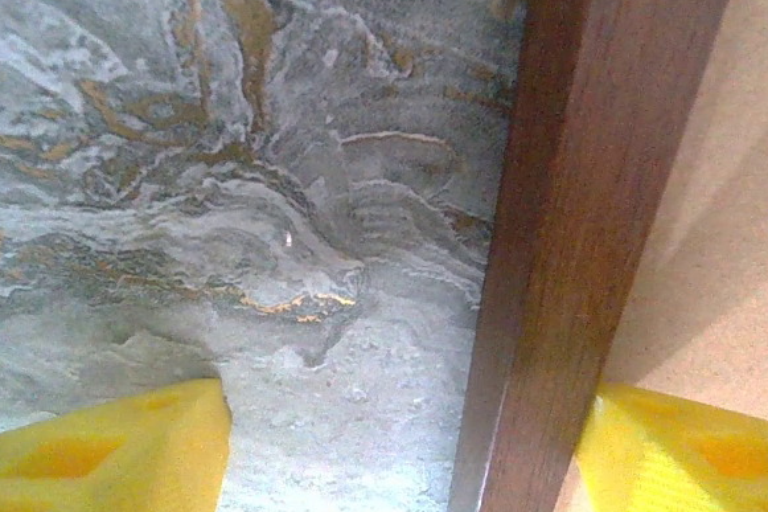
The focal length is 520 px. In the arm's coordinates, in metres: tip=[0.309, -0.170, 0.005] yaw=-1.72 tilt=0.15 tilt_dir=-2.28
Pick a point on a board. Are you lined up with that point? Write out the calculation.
Board: pixel (748, 236)
Spot straight below the gripper: (402, 389)
Error right in the image: about 0.056 m
Error up in the image: about 0.032 m
Image right, in the arm's axes = (cos(yaw), sin(yaw)) = (cos(-1.72), sin(-1.72)) = (-0.149, -0.989)
Image up, in the arm's axes = (-sin(yaw), cos(yaw)) = (0.989, -0.149)
Move = error right * image right + error up * image up = 0.056 * (-0.149, -0.989) + 0.032 * (0.989, -0.149) = (0.023, -0.060) m
Goal = tip + move = (0.309, -0.170) + (0.023, -0.060) = (0.332, -0.230) m
Length of the move = sqrt(0.023^2 + (-0.060)^2) = 0.064 m
Lined up (within 0.02 m)? 0.064 >= 0.02, so no
